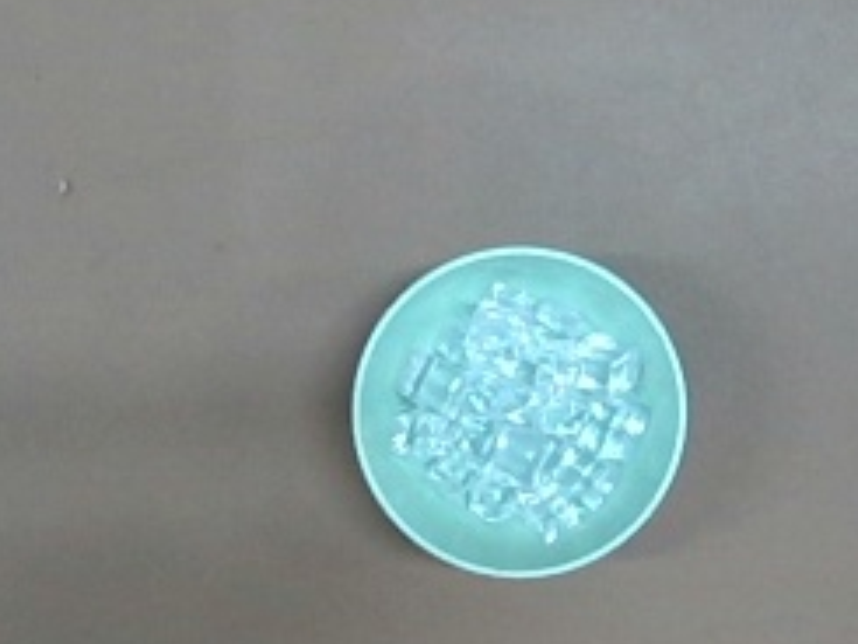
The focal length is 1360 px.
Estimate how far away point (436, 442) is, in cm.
57.6
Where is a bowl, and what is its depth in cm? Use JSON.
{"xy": [520, 418], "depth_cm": 57.4}
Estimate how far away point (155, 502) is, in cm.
60.1
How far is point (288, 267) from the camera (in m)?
0.592
